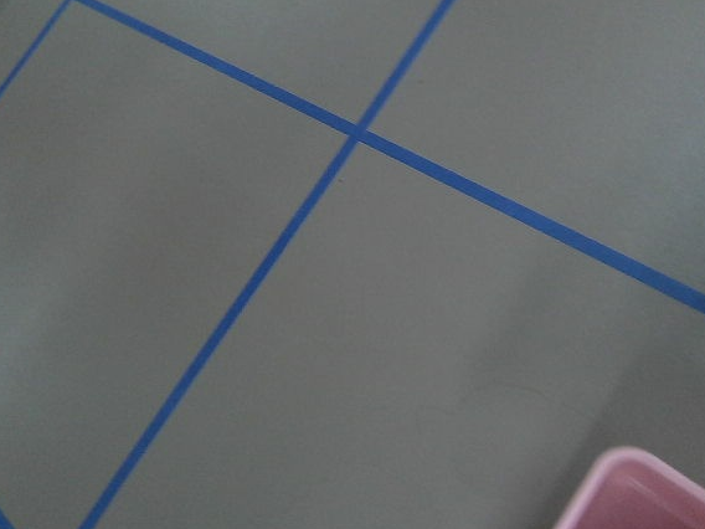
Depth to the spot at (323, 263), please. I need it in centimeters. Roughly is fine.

41 centimeters

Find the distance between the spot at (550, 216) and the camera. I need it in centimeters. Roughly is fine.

36 centimeters

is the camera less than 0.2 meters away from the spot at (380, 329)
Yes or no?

No

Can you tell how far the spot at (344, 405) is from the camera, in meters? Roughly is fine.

0.37 meters

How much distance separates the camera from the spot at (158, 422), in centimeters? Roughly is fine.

42 centimeters

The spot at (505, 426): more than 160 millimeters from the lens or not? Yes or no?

Yes

